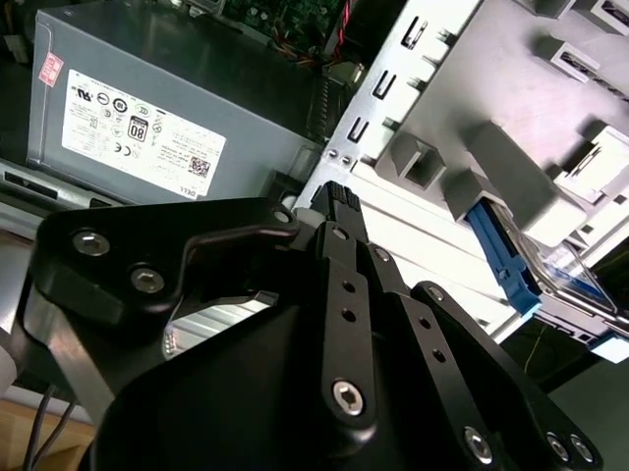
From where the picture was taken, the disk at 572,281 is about 281 millimeters away.
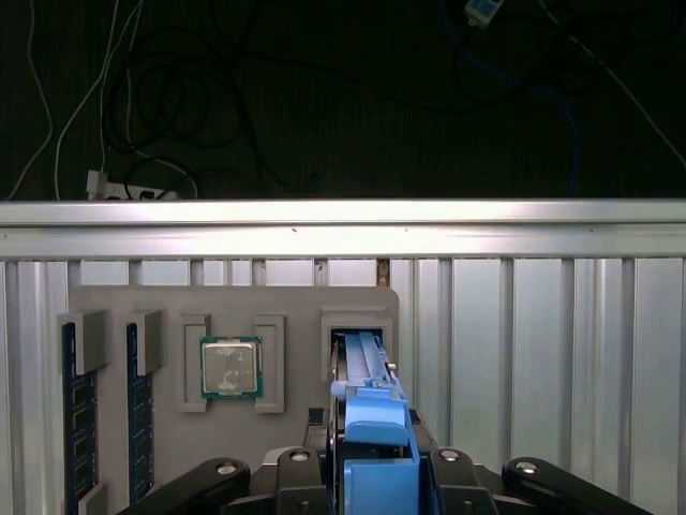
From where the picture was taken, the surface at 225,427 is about 266 millimeters away.
